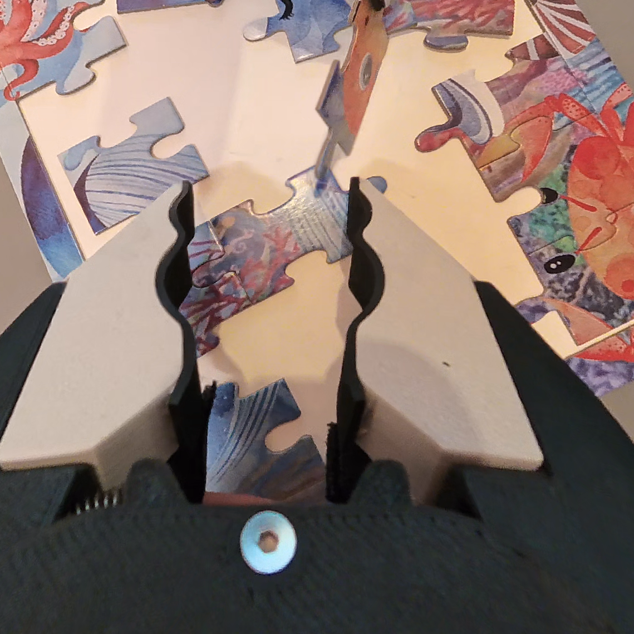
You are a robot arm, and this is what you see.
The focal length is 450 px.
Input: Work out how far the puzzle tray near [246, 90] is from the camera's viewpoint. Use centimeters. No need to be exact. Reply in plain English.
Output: The range from the camera to the puzzle tray near [246, 90] is 15 cm.
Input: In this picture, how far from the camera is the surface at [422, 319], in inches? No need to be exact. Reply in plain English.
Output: The estimated depth of the surface at [422, 319] from the camera is 3 in.
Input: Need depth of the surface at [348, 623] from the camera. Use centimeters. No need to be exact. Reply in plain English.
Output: The surface at [348, 623] appears at a camera distance of 5 cm.
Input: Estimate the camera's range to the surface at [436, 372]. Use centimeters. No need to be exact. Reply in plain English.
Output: Along the camera's viewing axis, the surface at [436, 372] is 8 cm out.
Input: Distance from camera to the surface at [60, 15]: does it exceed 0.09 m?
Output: Yes
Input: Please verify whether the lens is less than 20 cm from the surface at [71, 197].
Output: Yes
